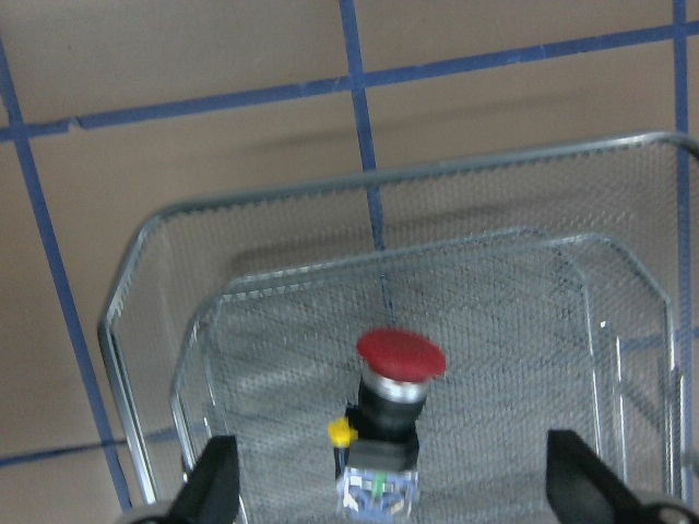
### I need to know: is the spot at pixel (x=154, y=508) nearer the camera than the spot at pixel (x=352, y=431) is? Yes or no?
yes

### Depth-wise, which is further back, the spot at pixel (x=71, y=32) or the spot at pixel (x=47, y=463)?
the spot at pixel (x=47, y=463)

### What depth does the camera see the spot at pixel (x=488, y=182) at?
38.1 cm

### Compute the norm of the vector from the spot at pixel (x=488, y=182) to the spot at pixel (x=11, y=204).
34.7 cm

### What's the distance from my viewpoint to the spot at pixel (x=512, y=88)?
36.8 cm

